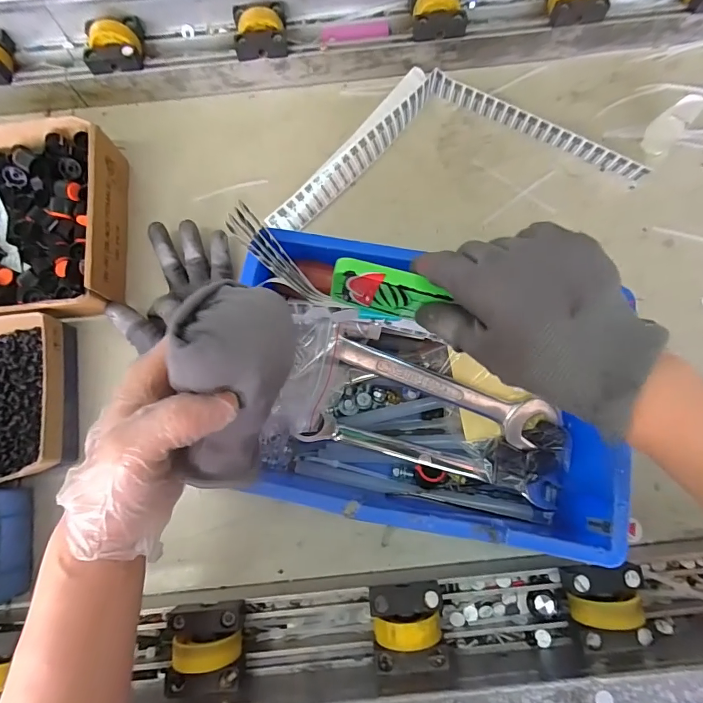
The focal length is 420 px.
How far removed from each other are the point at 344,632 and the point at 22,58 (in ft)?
2.112

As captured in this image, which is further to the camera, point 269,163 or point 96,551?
point 269,163

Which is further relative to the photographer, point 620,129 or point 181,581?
point 620,129

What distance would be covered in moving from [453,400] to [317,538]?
6.56 inches

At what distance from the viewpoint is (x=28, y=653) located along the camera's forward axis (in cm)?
20.6

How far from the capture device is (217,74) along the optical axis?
0.444m

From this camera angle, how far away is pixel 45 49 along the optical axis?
44.9 centimetres

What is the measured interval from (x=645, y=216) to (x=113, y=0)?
580mm

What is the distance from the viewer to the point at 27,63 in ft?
1.475

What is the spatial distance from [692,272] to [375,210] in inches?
12.64

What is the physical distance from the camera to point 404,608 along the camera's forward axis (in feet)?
0.966

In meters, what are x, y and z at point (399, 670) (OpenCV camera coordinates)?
(0.032, 0.217, 0.285)

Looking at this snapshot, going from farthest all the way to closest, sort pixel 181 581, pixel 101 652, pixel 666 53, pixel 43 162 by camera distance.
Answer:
pixel 666 53, pixel 43 162, pixel 181 581, pixel 101 652

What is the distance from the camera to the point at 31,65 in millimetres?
451

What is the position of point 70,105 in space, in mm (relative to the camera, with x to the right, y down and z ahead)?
(-310, -271, 462)

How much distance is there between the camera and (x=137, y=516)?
0.678 feet

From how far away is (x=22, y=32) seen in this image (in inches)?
17.01

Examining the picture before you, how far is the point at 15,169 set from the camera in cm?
41.4

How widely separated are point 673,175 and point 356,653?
0.540m

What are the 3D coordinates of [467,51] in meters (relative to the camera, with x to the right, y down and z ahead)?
(0.123, -0.319, 0.444)

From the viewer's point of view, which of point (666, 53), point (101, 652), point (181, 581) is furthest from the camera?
point (666, 53)

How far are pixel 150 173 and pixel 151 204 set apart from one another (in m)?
0.042

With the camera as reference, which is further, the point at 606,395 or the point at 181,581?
the point at 181,581
